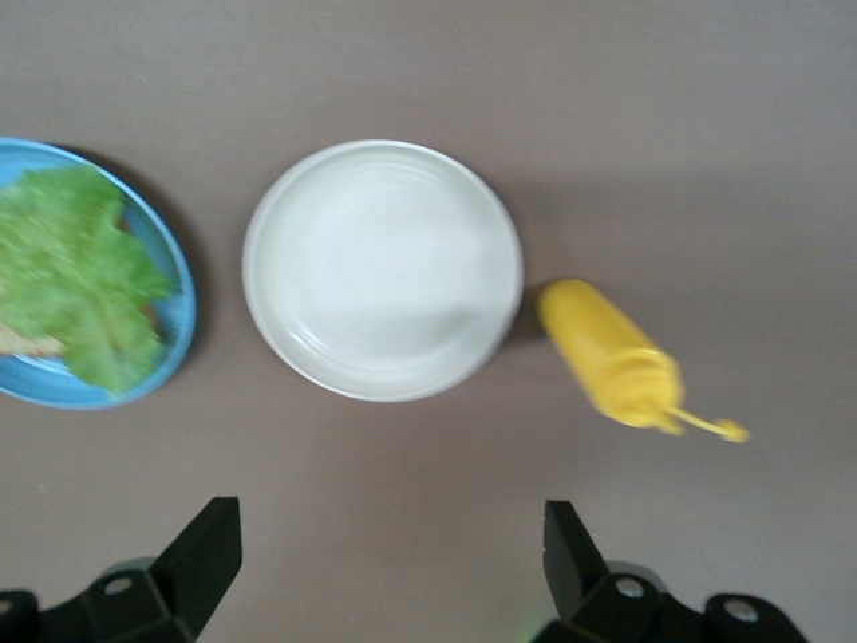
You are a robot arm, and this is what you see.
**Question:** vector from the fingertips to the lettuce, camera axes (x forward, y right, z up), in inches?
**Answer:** [7.3, -9.0, 3.6]

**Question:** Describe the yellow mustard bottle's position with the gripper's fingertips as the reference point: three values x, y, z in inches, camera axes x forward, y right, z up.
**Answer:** [4.8, 4.7, 1.2]

